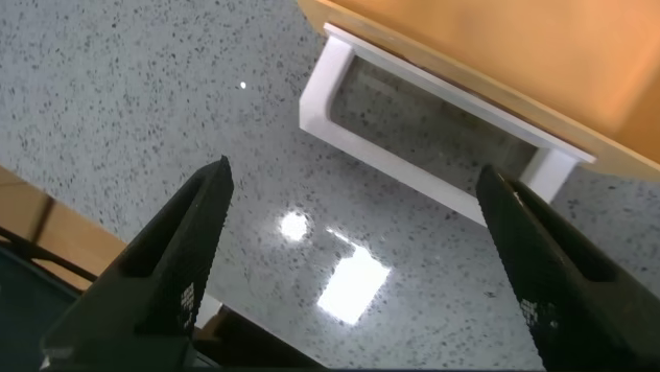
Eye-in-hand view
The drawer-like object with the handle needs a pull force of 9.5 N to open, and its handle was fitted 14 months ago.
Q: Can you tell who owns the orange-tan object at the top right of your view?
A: No, I can't tell who owns it from the photo.
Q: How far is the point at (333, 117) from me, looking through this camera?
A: 22.7 cm
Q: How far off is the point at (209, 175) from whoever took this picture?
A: 11.1 cm
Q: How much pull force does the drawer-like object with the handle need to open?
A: It needs a pull force of 9.5 N.
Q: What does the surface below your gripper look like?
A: It is a shiny grey surface covered in dark speckles.
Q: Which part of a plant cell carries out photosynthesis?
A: Photosynthesis takes place in the chloroplasts.
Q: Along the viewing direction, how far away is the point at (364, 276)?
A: 23.5 cm
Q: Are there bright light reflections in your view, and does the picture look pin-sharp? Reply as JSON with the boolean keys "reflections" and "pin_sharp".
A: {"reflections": true, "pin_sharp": false}
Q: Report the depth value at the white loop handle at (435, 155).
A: 22.0 cm
